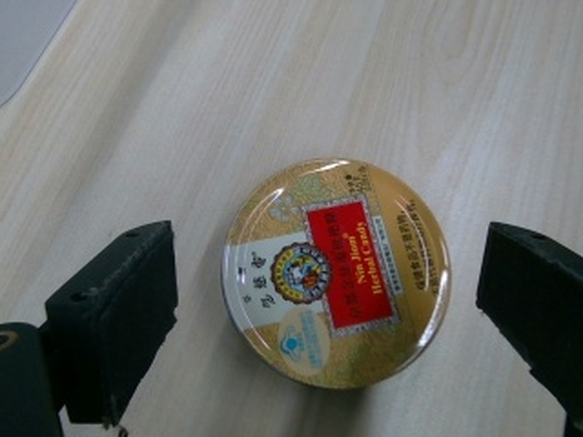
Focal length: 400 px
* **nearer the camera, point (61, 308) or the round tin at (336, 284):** point (61, 308)
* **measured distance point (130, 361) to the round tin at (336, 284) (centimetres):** 6
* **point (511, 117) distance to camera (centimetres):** 16
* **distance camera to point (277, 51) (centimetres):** 17
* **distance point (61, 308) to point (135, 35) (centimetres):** 14
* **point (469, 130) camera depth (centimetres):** 16
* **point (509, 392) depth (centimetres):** 14
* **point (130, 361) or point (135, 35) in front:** point (130, 361)
